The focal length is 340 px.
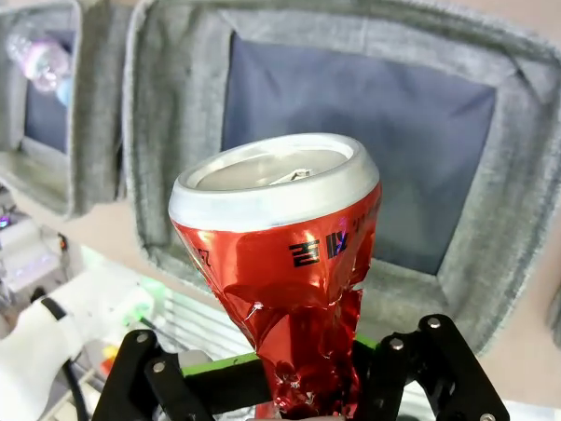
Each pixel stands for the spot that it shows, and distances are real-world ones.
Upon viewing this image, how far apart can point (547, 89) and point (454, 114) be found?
0.073m

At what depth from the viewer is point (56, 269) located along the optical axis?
2212mm

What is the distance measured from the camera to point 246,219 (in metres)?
0.086

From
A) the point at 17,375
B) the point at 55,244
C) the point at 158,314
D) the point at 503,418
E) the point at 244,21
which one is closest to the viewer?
the point at 503,418

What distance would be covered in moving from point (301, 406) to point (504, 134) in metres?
0.217

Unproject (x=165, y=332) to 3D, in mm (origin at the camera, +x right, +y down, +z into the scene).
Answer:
(-230, 243, 625)

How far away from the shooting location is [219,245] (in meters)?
0.090

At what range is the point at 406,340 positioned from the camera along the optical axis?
103mm

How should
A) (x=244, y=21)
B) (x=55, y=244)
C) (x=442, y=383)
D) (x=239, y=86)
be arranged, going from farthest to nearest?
(x=55, y=244) → (x=239, y=86) → (x=244, y=21) → (x=442, y=383)

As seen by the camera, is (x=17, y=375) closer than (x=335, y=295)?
No

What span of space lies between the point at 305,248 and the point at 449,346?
61 millimetres

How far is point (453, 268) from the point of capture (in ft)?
0.804

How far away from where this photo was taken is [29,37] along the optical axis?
0.323 metres

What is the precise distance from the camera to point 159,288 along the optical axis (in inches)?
23.27

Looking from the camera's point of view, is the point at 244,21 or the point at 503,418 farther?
the point at 244,21

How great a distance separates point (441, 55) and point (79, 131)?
0.294 meters

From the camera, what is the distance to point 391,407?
77 millimetres

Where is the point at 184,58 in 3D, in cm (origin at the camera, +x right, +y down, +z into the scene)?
(-7.9, -12.5, 25.4)

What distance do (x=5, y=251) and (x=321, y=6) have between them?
91.70 inches

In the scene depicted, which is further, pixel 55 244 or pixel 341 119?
pixel 55 244

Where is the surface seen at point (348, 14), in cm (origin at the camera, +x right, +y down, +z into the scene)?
(4.5, -13.3, 20.2)

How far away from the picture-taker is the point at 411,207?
249mm

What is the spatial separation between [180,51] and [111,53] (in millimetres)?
74
